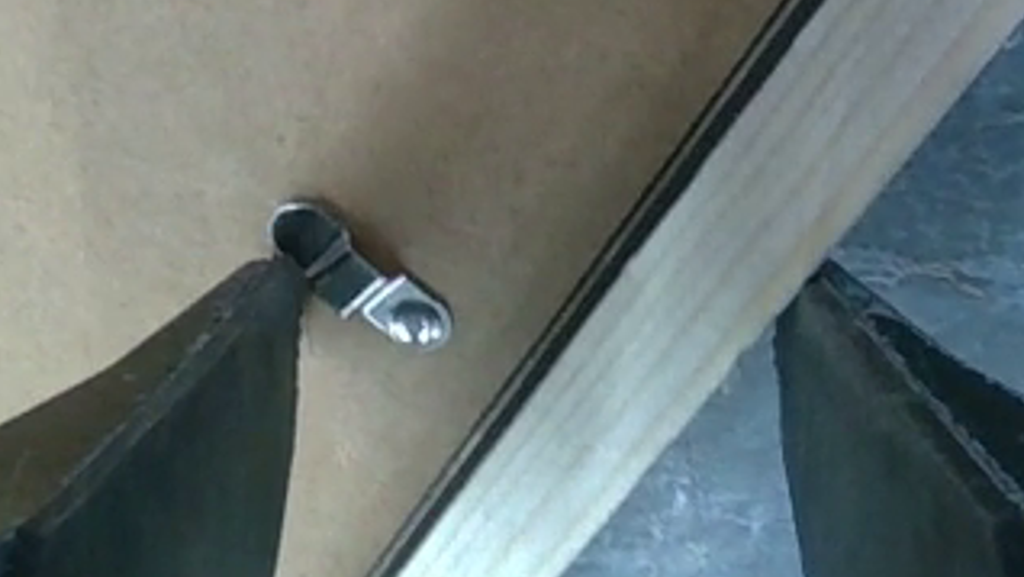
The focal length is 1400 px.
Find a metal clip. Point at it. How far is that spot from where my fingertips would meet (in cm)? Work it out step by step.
Where the fingertips would meet: pixel (535, 285), depth ≈ 15.0 cm
Metal clip: pixel (362, 291), depth ≈ 15.2 cm
Forward = object depth − fingertip depth = 15.2 − 15.0 = 0.2 cm
Right of the fingertips ≈ -1.9 cm
Down from the fingertips ≈ 0.1 cm
Distance = √(forward² + right² + down²) = √(0.2² + (-1.9)² + 0.1²) = 1.9 cm
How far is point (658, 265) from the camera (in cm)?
14.1
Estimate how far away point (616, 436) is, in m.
0.151
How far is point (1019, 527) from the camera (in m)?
0.076
